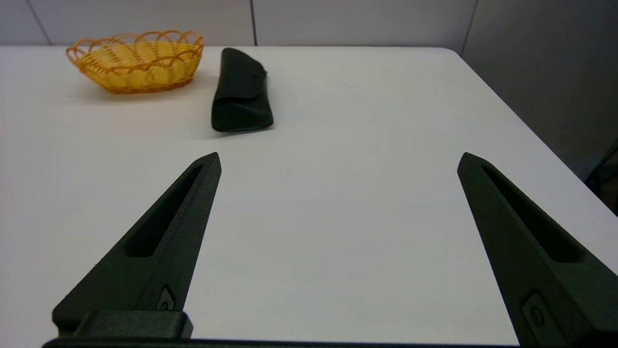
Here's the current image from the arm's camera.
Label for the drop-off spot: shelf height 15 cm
> does pixel <548, 70> sit further than 49 inches away from the lens
no
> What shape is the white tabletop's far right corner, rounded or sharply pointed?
The far right corner is rounded.
> How much further away from here is pixel <464, 52> than pixel <580, 253>?
20.0 inches
> Are the camera and pixel <433, 242> separated by more than 20 inches?
no
> What's the z-distance of the orange wicker basket located at <136, 66> from the camera?
15.5 inches
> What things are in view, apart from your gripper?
A yellow basket, a black case-like object and a white table.
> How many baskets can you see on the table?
There is one basket.
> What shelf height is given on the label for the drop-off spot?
15 cm
